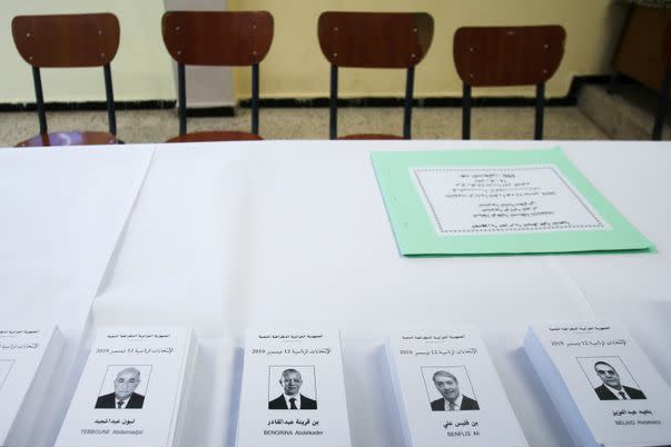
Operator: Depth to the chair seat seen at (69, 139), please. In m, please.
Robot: 2.081 metres
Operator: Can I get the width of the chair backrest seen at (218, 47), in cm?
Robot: 35.9 centimetres
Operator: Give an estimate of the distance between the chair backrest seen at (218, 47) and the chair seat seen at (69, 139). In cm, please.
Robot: 63.9 centimetres
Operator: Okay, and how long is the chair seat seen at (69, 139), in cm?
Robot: 36.8 centimetres
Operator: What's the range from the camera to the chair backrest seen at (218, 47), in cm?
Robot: 198.8 centimetres
